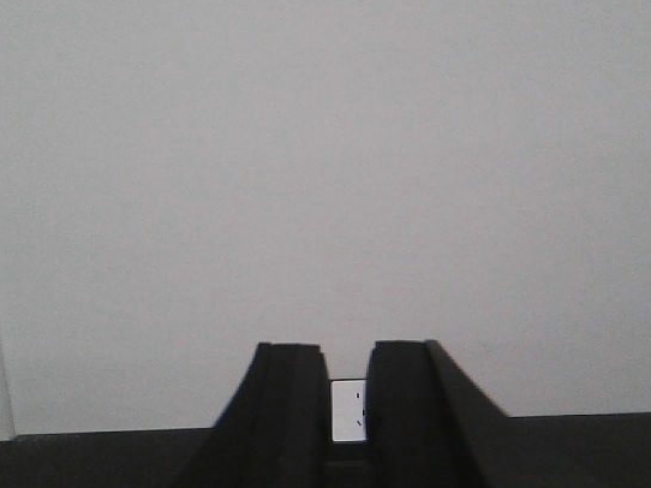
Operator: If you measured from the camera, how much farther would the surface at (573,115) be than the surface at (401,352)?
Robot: 647 mm
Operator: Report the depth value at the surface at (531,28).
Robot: 725 mm
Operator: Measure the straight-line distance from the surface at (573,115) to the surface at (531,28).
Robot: 125 mm
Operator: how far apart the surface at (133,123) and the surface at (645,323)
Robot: 747 mm
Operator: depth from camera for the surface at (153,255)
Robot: 800 mm
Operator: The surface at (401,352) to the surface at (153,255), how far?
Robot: 733 mm
